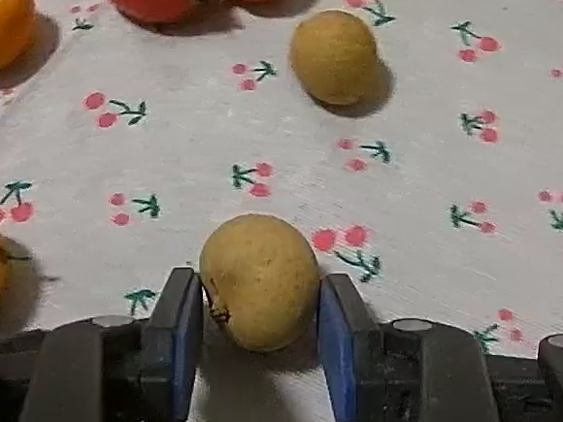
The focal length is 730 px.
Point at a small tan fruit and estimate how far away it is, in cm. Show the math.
Pixel: (261, 280)
Edge pixels: (240, 215), (285, 348)
Apparent size = sqrt((285 - 240)**2 + (348 - 215)**2) = 140 px
True size ~ 2.9 cm
Depth = focal length * true size / apparent size = 730 * 2.9 / 140 = 15.1 cm
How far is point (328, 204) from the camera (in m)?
0.193
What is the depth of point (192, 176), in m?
0.200
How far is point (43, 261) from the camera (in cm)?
18.5
